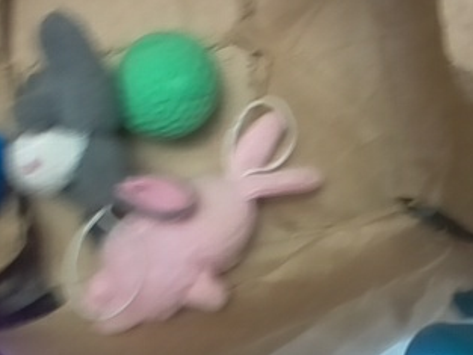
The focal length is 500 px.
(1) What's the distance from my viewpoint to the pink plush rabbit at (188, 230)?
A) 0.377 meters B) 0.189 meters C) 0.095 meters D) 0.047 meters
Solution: B
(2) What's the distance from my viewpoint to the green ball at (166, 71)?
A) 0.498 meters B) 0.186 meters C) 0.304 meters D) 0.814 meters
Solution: B
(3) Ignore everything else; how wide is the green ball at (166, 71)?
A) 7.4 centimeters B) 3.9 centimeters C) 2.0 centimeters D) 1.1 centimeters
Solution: B
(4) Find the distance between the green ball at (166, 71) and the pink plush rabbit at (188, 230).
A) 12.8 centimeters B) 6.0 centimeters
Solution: B
